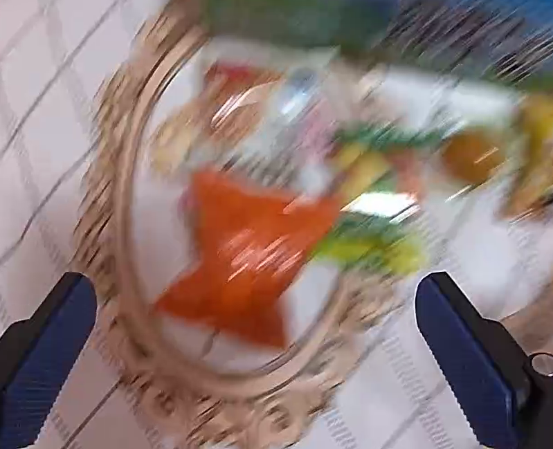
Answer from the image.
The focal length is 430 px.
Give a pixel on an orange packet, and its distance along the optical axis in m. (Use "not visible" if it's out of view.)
<243, 259>, 0.238 m
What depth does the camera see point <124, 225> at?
0.237 m
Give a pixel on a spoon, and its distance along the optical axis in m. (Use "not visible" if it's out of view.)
not visible
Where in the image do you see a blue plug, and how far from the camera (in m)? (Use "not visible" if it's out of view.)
not visible
